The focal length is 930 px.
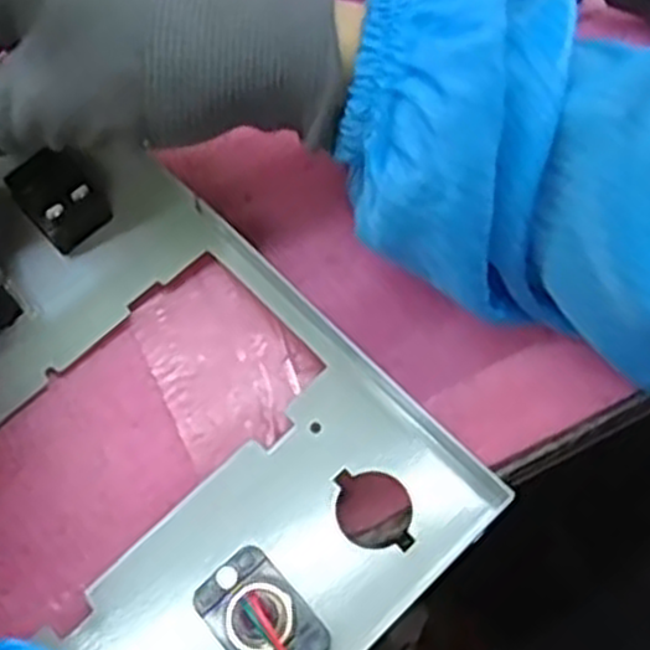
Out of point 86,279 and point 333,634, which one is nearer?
point 333,634

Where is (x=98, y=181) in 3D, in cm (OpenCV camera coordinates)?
(-7.8, -5.0, 31.7)

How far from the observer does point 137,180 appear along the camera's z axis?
317 millimetres

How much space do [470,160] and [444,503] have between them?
0.10 meters

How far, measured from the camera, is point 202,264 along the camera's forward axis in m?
0.32

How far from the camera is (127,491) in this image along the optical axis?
29.7cm

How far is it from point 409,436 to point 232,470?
0.181 feet

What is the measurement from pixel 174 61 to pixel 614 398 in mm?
184

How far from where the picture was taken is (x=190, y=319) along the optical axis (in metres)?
0.32

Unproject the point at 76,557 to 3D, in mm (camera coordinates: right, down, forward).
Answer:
(-77, 71, 290)

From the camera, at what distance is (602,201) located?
0.884ft

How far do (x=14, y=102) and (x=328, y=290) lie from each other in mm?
123

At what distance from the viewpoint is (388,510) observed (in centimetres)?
28.0

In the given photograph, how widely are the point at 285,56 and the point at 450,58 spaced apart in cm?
4.6

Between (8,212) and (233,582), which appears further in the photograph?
(8,212)

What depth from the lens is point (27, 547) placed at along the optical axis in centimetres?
29.0

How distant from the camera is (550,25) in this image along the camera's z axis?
264 mm

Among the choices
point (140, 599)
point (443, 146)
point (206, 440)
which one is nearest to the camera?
point (443, 146)

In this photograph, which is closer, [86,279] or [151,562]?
[151,562]

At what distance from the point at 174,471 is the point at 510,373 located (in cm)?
11.7

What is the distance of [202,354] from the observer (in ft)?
1.03

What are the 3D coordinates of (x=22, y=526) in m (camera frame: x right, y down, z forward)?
(-0.094, 0.063, 0.293)

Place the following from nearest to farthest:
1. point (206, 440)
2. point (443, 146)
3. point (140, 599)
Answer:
point (443, 146) → point (140, 599) → point (206, 440)
